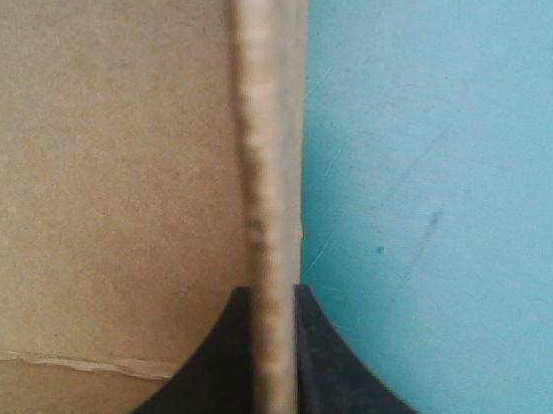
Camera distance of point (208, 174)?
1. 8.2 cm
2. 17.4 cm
2

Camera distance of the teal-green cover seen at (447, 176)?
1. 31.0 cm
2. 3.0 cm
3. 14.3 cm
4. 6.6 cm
1

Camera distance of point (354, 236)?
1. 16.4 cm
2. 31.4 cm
2

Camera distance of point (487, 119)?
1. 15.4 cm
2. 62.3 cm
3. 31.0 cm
3

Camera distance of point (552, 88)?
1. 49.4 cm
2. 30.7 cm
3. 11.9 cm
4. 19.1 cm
2

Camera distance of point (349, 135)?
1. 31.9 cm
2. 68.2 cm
1

